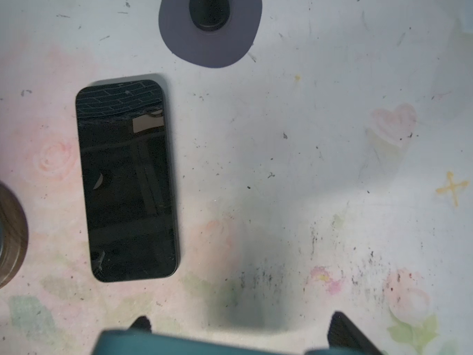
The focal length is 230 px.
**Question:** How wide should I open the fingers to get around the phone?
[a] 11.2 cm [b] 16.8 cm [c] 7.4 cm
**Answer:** c

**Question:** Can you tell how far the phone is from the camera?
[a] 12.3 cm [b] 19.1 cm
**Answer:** b

